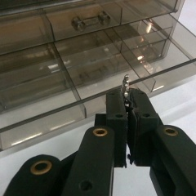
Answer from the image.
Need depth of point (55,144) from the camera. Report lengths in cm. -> 18.4 cm
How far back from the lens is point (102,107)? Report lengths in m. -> 0.160 m
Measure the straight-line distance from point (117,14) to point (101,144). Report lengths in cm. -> 15.0 cm
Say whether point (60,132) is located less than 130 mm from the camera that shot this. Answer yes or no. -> no
